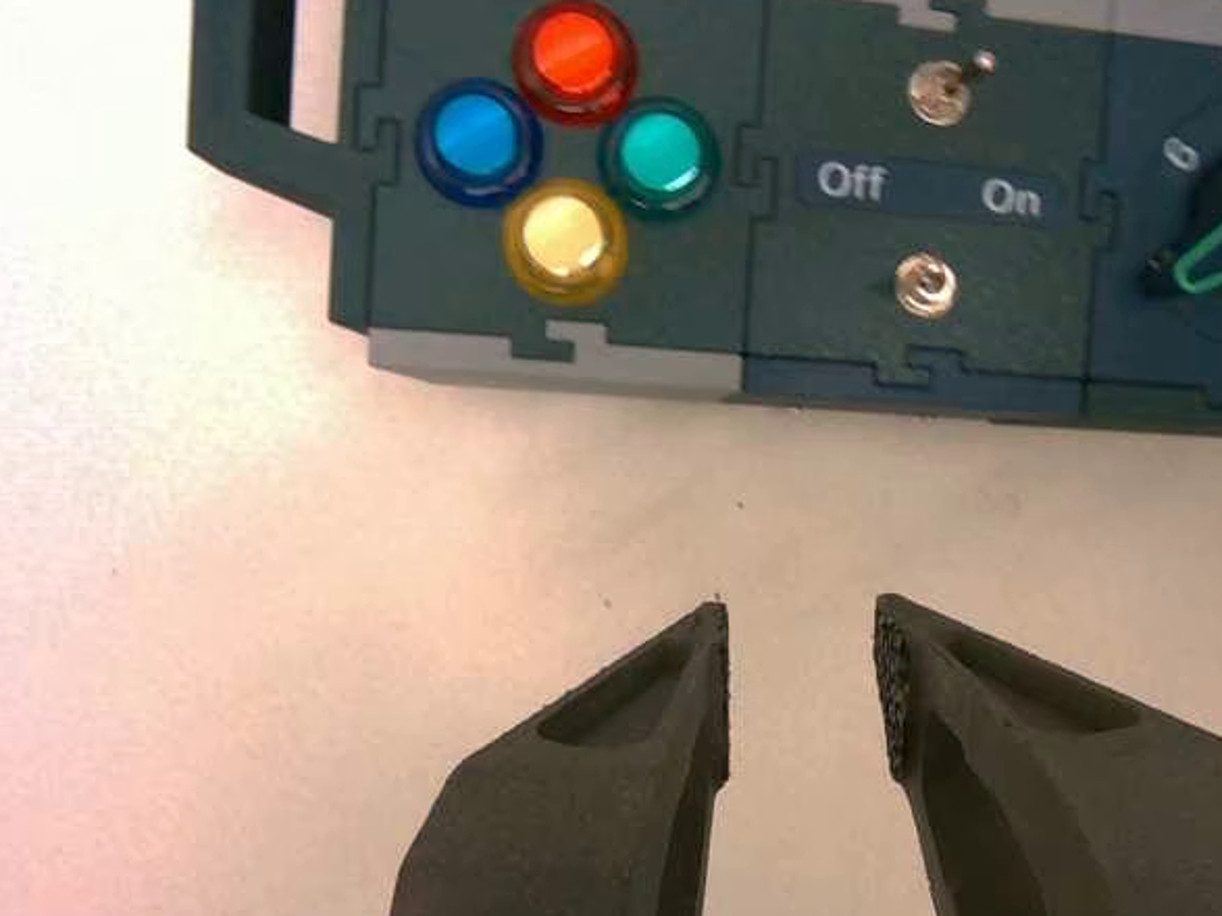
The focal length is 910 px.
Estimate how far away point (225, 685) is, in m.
0.32
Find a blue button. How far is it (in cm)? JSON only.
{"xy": [481, 138], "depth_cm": 23.0}
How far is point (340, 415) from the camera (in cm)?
31.9
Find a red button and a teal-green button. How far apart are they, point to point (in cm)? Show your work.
Red button: pixel (573, 59), depth ≈ 23.1 cm
Teal-green button: pixel (658, 155), depth ≈ 23.4 cm
Offset across the image ≈ 3.2 cm
Depth offset = 23.4 - 23.1 = 0.3 cm
Distance = sqrt(offset across the image^2 + depth offset^2) = sqrt(3.2^2 + 0.3^2) = 3.2 cm
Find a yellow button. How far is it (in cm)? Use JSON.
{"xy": [565, 240], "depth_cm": 23.4}
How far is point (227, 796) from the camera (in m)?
0.32
